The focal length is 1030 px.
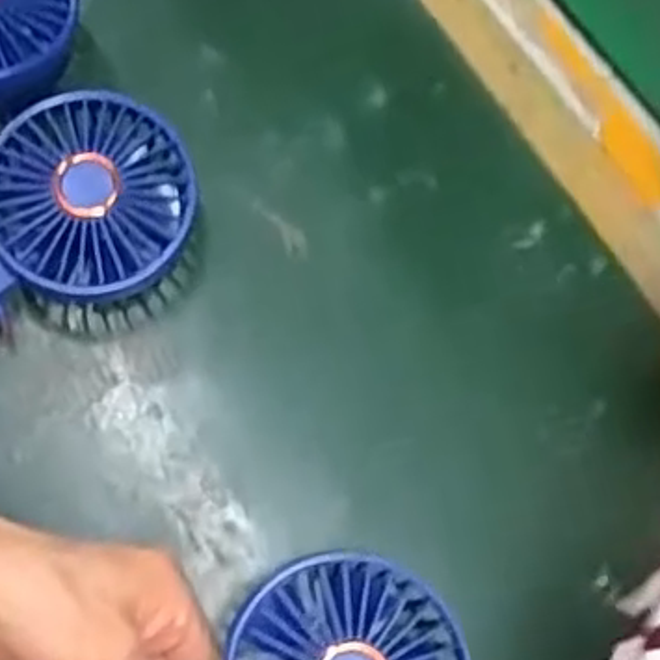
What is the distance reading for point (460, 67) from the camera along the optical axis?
1.609 ft

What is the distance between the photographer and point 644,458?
451 millimetres

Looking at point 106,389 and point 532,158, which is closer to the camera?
point 106,389

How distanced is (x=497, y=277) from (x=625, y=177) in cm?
6.9

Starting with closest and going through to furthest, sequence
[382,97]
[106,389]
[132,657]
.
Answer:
[132,657]
[106,389]
[382,97]

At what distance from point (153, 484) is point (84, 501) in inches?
1.16

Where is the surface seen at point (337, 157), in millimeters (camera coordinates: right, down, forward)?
(2, -78, 470)

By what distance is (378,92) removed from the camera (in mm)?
478

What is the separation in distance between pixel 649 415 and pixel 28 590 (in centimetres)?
26.7

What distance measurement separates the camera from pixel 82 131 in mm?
423

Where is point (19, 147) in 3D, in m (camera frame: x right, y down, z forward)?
(-0.127, -0.075, 0.412)

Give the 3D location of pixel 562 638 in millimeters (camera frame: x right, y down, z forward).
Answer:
(93, 127, 445)

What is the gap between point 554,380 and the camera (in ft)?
1.53

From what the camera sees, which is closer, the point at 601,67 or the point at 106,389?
the point at 106,389

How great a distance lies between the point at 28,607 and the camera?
0.33m

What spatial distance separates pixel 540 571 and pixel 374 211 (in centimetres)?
16.9

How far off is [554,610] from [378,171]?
20.1cm

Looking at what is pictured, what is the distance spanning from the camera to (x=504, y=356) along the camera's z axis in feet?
1.54

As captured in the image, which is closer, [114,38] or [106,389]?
[106,389]

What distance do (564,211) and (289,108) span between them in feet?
0.42

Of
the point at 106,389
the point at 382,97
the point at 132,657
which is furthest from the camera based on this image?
the point at 382,97

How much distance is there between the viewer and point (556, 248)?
474 mm

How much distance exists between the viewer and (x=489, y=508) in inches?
17.99
